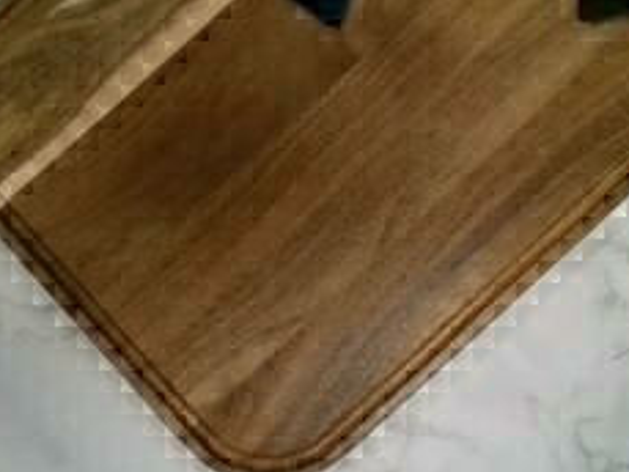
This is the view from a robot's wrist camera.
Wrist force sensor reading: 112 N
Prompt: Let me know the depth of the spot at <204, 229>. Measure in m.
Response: Approximately 0.458 metres.

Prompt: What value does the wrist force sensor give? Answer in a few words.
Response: 112 N

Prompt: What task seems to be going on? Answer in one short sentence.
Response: The task isn't clear, but the gripper seems to be over a wooden board.

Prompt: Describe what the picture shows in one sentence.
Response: A brown wooden board with a groove along its edge lies on a white marble-patterned surface, with another piece of wood at the top left and two dark tips at the top edge.

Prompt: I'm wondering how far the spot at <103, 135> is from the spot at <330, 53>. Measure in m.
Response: Approximately 0.134 metres.

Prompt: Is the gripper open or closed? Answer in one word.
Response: Open

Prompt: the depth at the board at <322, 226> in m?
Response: Roughly 0.455 metres from the viewpoint.

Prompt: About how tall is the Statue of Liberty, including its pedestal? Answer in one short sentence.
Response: It is about 93 metres tall from the ground to the torch.

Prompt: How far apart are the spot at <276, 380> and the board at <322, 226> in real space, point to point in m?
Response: Roughly 0.085 metres.

